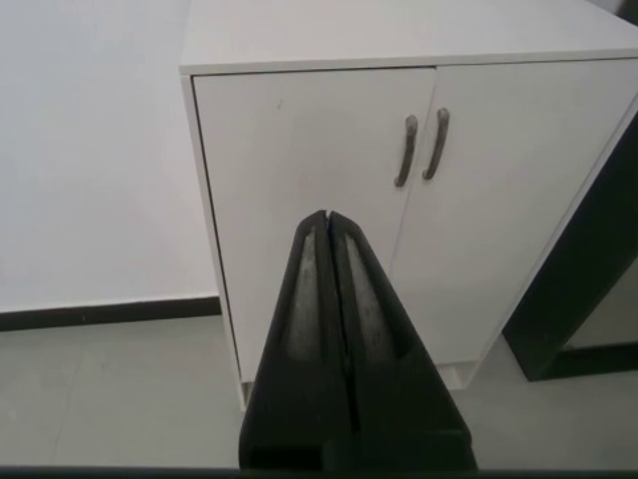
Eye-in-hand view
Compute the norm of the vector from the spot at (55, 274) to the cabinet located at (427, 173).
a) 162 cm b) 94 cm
b
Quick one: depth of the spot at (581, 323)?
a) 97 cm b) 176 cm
a
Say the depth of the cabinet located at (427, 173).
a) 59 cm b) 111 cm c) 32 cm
a
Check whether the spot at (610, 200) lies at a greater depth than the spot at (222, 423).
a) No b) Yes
a
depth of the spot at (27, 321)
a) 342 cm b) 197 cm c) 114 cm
c
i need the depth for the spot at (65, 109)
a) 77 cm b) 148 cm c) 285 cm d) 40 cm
a
